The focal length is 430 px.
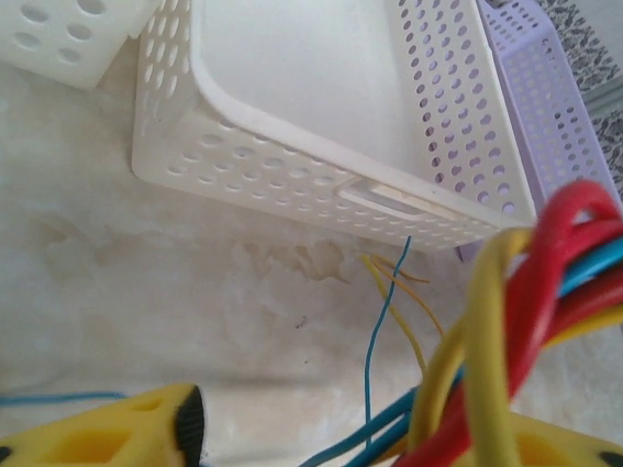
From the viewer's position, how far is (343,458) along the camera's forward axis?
220 mm

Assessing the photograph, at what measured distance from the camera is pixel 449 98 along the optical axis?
1.184 ft

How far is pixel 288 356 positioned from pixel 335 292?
55 mm

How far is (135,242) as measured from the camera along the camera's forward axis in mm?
189

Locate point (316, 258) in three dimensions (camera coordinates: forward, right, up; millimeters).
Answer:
(261, 3, -15)

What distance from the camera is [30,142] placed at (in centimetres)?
17.4

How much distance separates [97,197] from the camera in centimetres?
18.4

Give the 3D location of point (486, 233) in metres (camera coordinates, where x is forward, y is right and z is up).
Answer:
(0.276, 0.110, 0.000)

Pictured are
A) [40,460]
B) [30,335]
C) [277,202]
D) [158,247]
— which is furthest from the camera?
[277,202]

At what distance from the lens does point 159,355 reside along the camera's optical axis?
0.180 m

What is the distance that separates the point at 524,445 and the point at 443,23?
393 mm

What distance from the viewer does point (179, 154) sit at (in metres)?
0.176

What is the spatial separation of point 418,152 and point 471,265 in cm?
11.2

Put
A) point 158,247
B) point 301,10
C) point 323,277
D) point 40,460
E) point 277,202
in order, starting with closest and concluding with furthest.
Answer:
point 40,460 → point 158,247 → point 277,202 → point 323,277 → point 301,10

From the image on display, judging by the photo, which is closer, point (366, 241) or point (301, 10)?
point (366, 241)

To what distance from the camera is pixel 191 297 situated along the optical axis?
0.199 metres

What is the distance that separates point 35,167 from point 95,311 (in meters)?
0.063

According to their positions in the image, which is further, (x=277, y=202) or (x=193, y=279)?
(x=277, y=202)

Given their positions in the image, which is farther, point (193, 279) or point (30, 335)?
point (193, 279)

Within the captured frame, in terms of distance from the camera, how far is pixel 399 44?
41.5 cm

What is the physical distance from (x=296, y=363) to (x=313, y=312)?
32 millimetres

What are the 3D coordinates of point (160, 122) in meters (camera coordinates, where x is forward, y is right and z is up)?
(0.169, -0.059, 0.043)

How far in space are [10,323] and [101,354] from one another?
0.110ft
